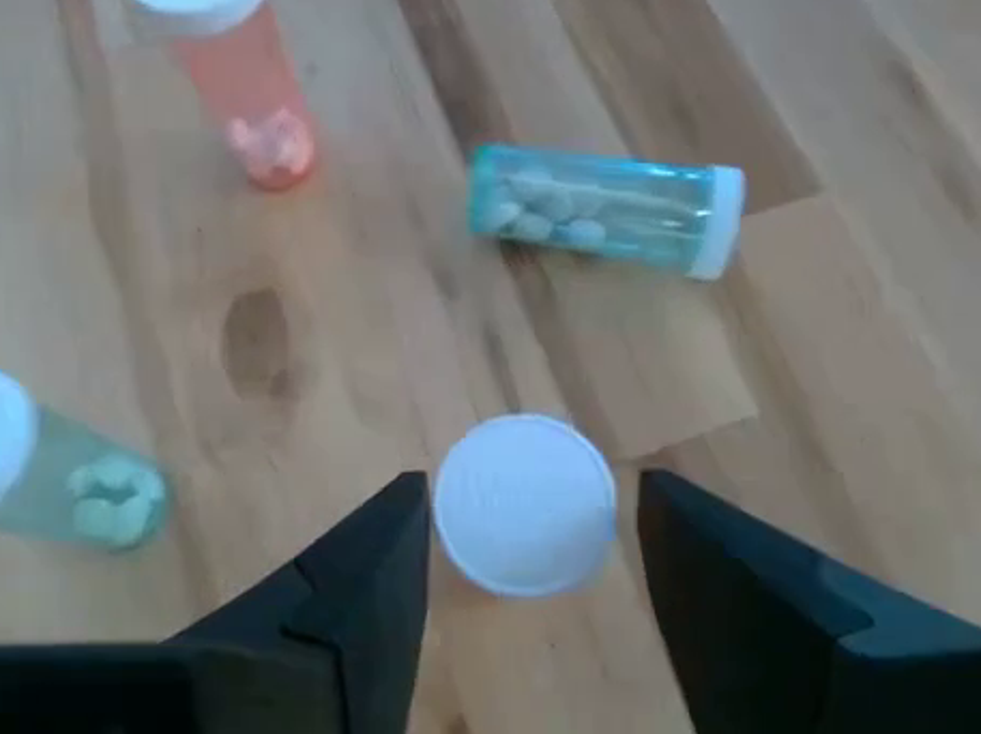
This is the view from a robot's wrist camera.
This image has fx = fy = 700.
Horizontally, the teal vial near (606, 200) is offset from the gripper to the right.
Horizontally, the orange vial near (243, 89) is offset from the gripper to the left.
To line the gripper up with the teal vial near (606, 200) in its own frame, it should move 0.019m right and 0.037m up.
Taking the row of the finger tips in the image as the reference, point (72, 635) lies below it.
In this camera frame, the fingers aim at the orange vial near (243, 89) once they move up.
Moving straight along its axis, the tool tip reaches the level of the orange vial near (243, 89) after 0.073m.
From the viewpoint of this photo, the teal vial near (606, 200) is 0.169m away.
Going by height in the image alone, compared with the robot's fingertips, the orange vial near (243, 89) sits higher.
